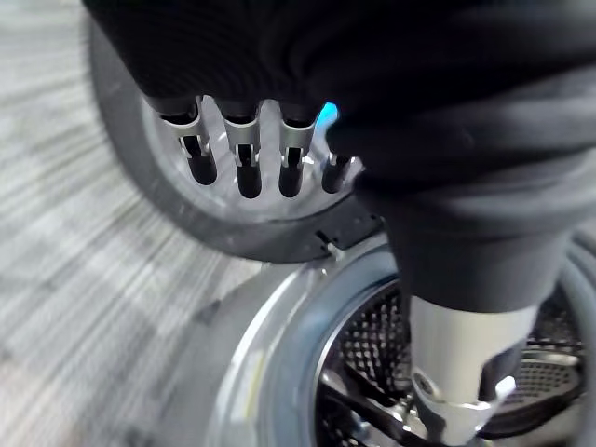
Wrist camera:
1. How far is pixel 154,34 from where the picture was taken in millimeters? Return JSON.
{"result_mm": 63}
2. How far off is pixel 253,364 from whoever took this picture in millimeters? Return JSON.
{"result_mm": 398}
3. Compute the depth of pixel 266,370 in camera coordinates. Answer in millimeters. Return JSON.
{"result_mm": 380}
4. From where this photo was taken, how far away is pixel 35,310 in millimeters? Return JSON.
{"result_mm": 437}
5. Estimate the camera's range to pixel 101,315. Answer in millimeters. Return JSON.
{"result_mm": 493}
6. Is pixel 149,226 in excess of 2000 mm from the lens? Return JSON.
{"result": false}
